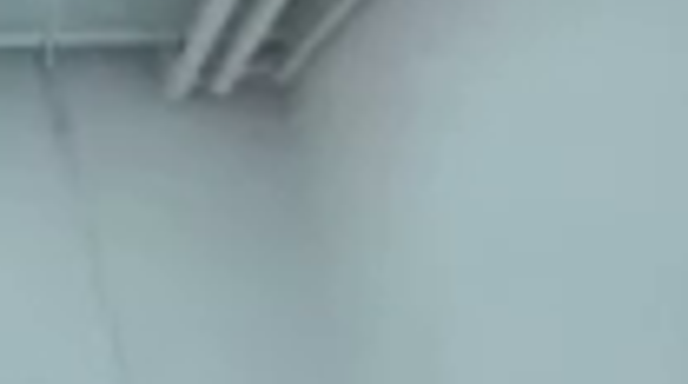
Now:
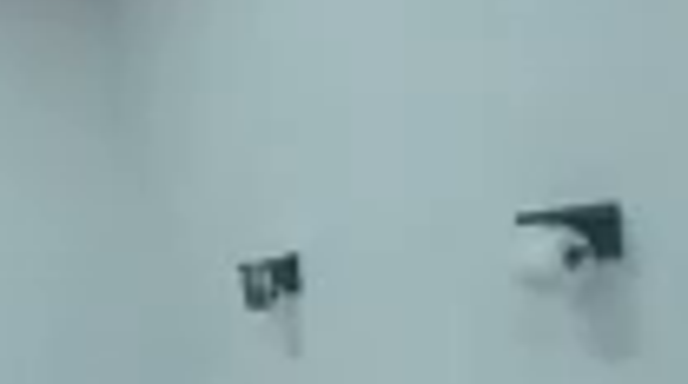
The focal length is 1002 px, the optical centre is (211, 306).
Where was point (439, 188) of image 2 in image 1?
[630, 358]
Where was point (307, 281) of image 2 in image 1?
out of view
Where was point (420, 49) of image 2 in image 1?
[606, 222]
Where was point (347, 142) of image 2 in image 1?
[537, 311]
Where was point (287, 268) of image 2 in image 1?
out of view
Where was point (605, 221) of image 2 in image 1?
out of view
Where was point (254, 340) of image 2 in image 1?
out of view
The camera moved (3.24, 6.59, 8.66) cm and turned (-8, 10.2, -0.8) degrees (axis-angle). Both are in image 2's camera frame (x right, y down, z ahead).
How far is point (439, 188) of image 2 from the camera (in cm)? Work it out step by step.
Same point in image 1: (630, 358)
Lens distortion: too large to triangulate
Depth by eye ≈ 184.1 cm
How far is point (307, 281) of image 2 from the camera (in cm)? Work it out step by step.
Same point in image 1: out of view, so can't triangulate
Depth by eye ≈ 230.8 cm
